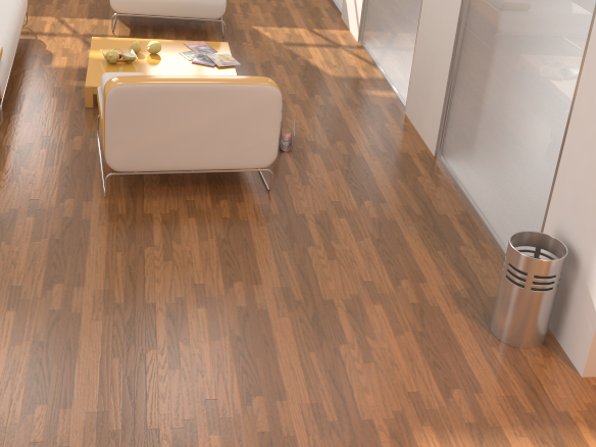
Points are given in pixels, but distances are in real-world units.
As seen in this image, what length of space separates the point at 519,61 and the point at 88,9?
4460 mm

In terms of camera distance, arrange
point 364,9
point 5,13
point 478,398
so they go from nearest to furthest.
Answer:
point 478,398, point 5,13, point 364,9

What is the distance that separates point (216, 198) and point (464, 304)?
1487 millimetres

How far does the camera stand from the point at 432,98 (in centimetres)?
569

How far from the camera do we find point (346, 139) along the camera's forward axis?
577 cm

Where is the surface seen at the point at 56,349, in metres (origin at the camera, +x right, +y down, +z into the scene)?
(-0.96, 0.50, 3.67)

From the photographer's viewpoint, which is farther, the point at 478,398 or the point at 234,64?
the point at 234,64

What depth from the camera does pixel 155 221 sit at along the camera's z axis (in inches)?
182

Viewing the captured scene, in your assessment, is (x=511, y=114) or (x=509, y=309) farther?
(x=511, y=114)

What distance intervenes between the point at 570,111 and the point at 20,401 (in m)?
2.54

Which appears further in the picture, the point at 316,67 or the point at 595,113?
the point at 316,67

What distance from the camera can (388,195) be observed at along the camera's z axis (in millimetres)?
5132

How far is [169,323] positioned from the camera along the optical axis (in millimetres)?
3897

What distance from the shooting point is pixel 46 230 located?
14.7 feet

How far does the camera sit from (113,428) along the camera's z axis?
3.32 m

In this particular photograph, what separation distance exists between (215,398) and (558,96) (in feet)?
6.59

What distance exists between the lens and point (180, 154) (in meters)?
4.73

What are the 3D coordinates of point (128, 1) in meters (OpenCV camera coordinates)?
(-1.34, -1.75, 7.06)

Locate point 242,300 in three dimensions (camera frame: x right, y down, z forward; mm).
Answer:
(-249, 343, 4091)

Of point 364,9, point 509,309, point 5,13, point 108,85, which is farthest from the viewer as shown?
point 364,9

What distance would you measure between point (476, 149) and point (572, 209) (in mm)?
1202

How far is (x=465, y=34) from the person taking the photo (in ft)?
16.9

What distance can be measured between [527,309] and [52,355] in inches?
77.5
